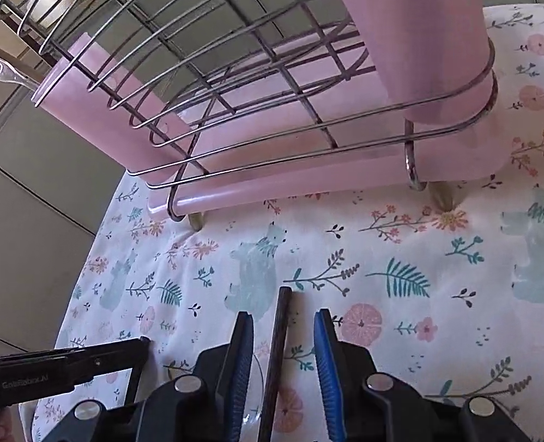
**Question:** how far between pixel [319, 325] and pixel [473, 170]
Answer in m. A rough figure will do.
**Answer:** ~0.10 m

**Question:** If I'm looking through this camera, how far away is pixel [518, 288]? Answer in m. A rough figure will do.
**Answer:** ~0.12 m

**Question:** What is the distance between the camera and pixel [316, 200]? Answer in m. A rough figure will do.
**Answer:** ~0.21 m

